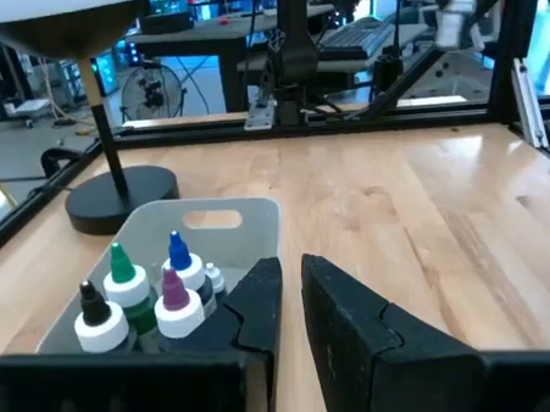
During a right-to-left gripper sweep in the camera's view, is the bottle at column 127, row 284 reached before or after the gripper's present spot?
after
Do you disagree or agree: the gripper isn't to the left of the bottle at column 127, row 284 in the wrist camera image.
agree
